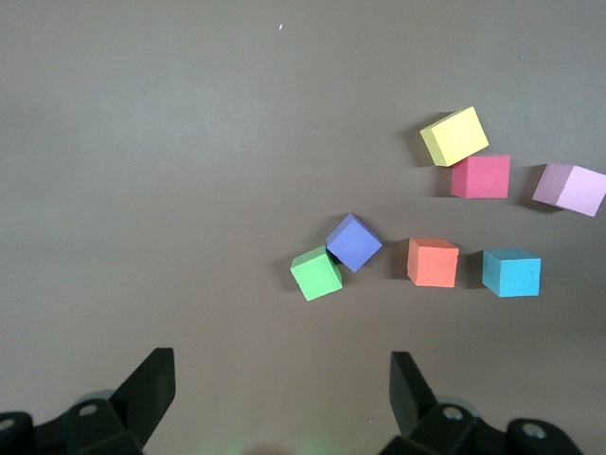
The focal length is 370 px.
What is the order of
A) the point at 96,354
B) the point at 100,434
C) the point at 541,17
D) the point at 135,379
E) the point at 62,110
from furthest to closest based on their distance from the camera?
1. the point at 96,354
2. the point at 62,110
3. the point at 541,17
4. the point at 135,379
5. the point at 100,434

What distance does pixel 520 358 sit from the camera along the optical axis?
2.111 ft

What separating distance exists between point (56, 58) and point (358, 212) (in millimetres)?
528

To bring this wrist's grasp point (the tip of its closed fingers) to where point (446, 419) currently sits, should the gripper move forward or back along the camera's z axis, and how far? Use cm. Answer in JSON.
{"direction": "back", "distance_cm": 6.2}

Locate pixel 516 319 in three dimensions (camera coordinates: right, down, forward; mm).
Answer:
(364, 152, 629)

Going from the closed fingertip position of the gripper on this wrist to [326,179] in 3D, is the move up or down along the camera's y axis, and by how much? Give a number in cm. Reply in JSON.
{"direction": "up", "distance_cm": 14.5}

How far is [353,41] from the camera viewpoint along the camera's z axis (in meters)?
0.546

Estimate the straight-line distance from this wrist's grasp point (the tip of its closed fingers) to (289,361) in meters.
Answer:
0.521

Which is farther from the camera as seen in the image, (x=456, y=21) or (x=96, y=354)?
(x=96, y=354)

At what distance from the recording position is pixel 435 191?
589 mm

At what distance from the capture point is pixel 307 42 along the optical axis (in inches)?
21.55

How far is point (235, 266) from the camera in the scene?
623 millimetres

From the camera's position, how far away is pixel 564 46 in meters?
0.540

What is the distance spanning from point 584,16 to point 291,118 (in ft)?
1.478

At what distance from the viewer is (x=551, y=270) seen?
0.610m

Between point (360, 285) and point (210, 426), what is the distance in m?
0.392

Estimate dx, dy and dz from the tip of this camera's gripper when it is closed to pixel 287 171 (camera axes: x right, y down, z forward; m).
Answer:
(-0.019, -0.159, 0.424)

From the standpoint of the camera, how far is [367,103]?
563 mm

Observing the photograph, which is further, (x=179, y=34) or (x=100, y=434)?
(x=179, y=34)

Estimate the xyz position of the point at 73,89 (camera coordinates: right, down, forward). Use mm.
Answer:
(-364, -222, 570)

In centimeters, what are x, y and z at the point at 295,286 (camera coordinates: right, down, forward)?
(-1.7, 9.4, 62.7)

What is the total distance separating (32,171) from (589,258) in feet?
3.058

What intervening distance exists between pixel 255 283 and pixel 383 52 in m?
0.420

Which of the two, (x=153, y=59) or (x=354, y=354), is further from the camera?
(x=354, y=354)

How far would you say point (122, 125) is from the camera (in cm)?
57.9

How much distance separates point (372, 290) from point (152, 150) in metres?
0.428

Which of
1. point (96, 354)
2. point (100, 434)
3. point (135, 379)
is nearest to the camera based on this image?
point (100, 434)
